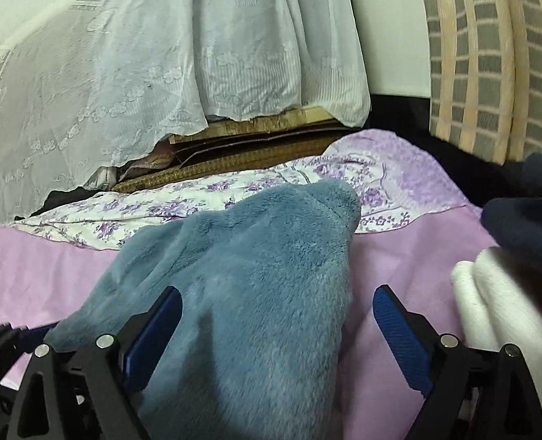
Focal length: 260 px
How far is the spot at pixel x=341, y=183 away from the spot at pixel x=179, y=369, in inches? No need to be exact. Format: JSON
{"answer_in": 8}
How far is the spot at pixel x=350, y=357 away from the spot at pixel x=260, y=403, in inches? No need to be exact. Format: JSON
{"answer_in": 4}
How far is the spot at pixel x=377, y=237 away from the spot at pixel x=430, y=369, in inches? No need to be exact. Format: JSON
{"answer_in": 9}
